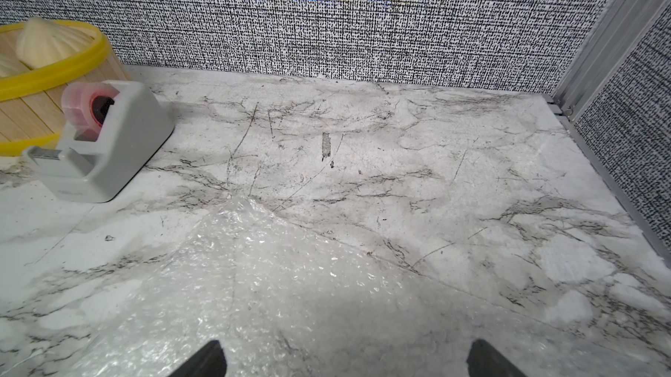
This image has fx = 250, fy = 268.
Please state the horizontal and vertical adjustment that aligns the gripper's axis with the grey tape dispenser at <111, 147>. (in centimetres) Reply in plain English.
Shift 20.6 centimeters left and 4.1 centimeters up.
How much do the fingers need to go left or right to get in line with the wrap at <288, 293> (centimetres)? Reply in plain English.
Best guess: 4.3 centimeters left.
What forward distance along the tool axis separates the fingertips from the wrap at <288, 293> (centimetres)? Reply in plain English.
Still 7.3 centimeters.
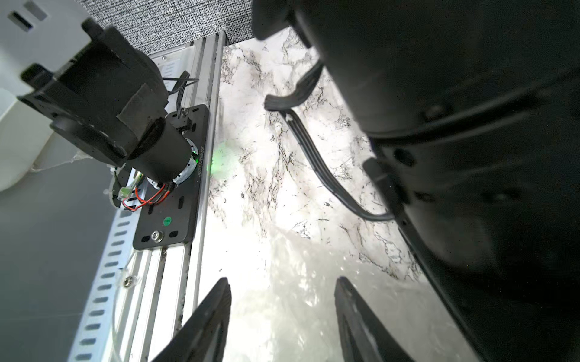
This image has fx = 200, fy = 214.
Please state the horizontal and vertical adjustment that aligns the gripper's axis with the wrap at <301, 301>. (in centimetres) Reply in plain English.
Shift 1.5 centimeters right and 8.3 centimeters down.
What forward distance along the tool axis separates the fingertips from the wrap at <301, 301> (centimetres)? Reply in plain English.
Still 5.1 centimeters.
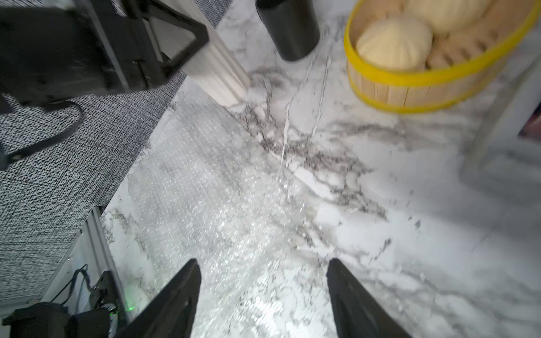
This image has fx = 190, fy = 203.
Please state the horizontal and vertical adjustment that aligns the gripper's axis with the ribbed white vase. (in centimetres) Reply in plain English.
Shift 5.3 centimeters left and 7.2 centimeters up.
What forward distance along the tool axis separates the fingertips from the flat bubble wrap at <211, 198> (centimetres)? Reply in plain English.
Still 22.7 centimeters.
